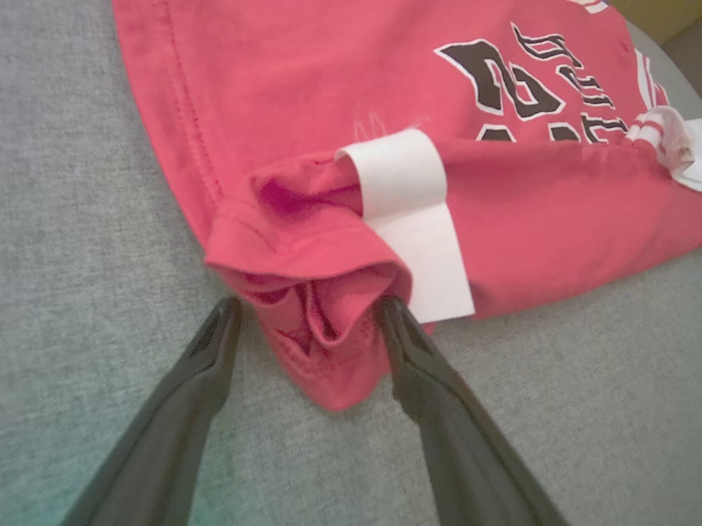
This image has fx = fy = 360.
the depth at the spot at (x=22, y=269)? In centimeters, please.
7.8 cm.
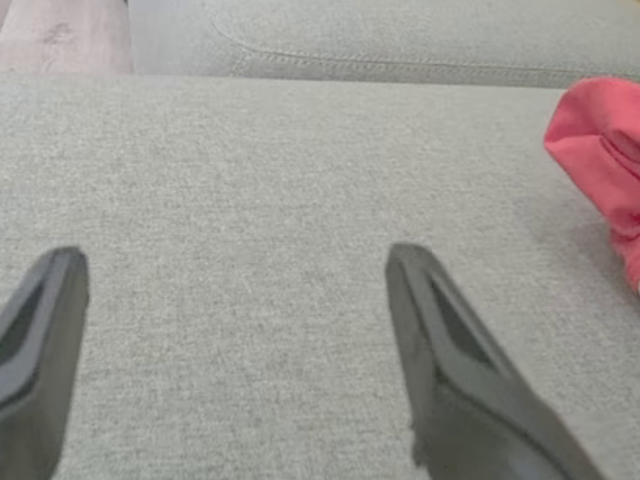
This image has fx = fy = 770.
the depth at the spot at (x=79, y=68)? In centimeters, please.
137.2 cm.
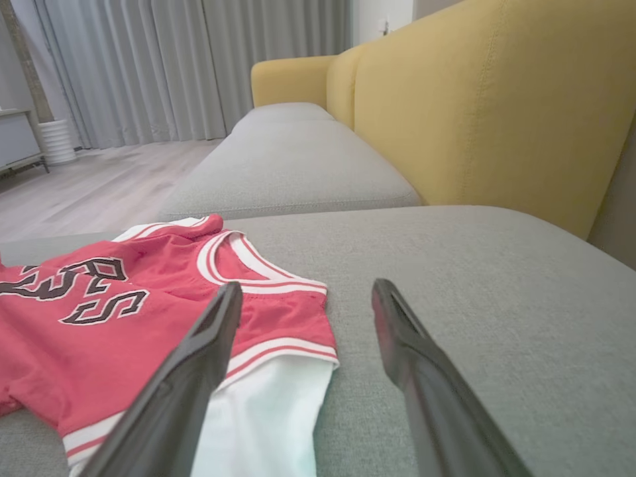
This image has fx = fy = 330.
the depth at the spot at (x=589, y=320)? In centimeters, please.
25.5 cm.
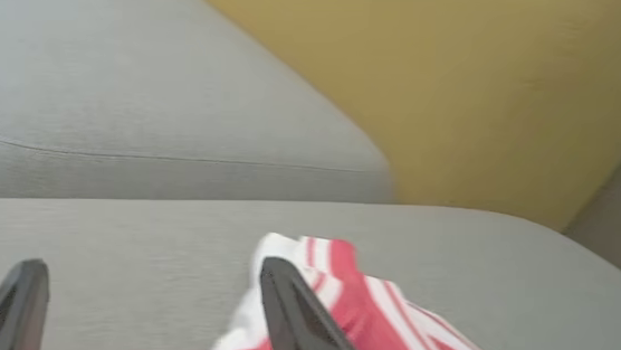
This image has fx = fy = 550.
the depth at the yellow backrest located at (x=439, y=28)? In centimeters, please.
79.3 cm.
